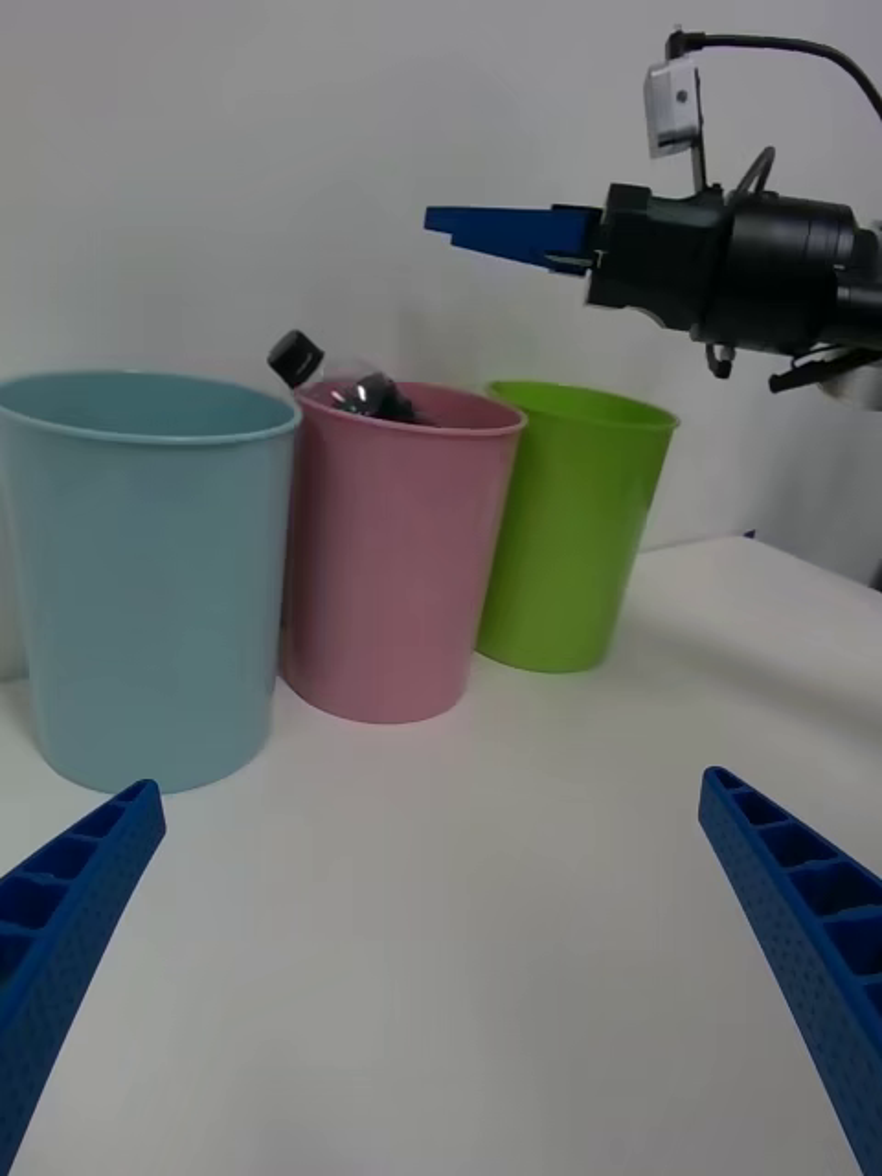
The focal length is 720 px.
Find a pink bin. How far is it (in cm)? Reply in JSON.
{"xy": [395, 552], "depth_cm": 44.2}
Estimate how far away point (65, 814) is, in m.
0.377
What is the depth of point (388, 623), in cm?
46.8
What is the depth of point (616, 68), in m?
0.608
